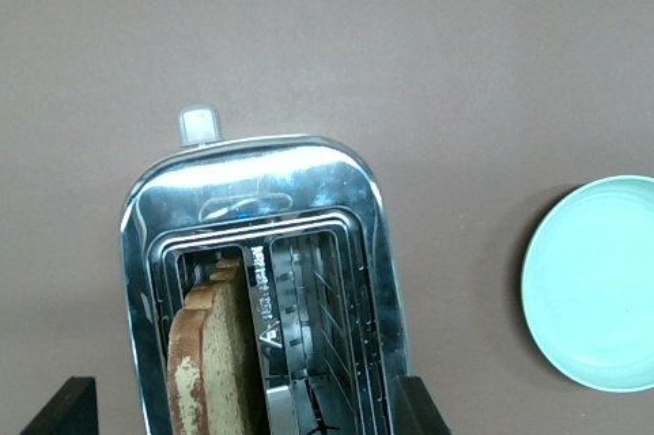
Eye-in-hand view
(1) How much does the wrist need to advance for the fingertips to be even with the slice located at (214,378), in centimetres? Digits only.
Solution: 9.4
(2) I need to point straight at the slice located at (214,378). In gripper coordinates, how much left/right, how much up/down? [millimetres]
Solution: left 23 and down 40
